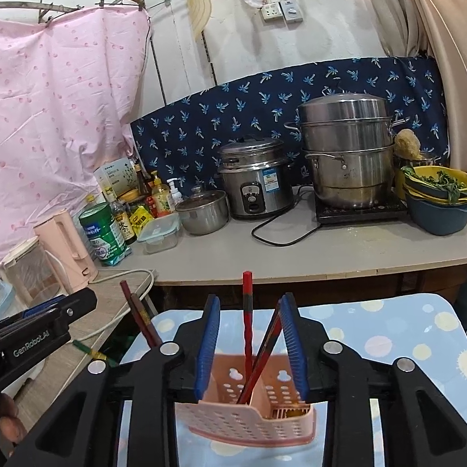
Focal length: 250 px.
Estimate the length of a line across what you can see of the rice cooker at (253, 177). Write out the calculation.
Physical span ≈ 22.5 cm
Endpoints: (223, 182), (289, 173)
Span in pixels = √((289 − 223)² + (182 − 173)²) = 67 px
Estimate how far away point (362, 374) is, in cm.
6.2
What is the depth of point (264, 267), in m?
0.587
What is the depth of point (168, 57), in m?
0.921
